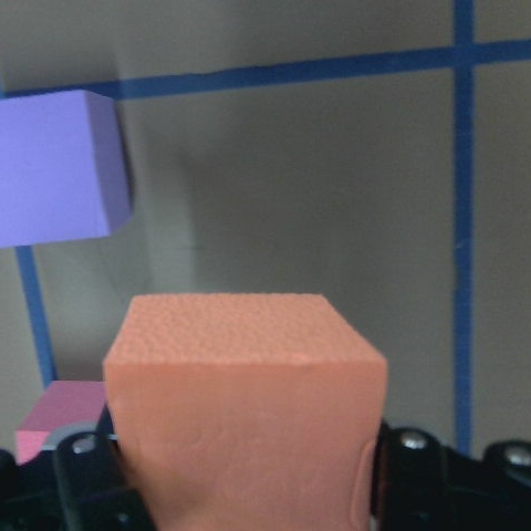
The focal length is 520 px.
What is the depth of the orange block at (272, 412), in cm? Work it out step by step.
True span ≈ 5.7 cm
Edges: (111, 412), (382, 412)
Apparent span = 382 - 111 = 271 px
Distance from the camera = focal length · true span / apparent span = 520 · 5.7 / 271 = 10.9 cm
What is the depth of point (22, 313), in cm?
30.2
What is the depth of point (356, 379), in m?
0.106
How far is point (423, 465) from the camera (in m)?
0.101
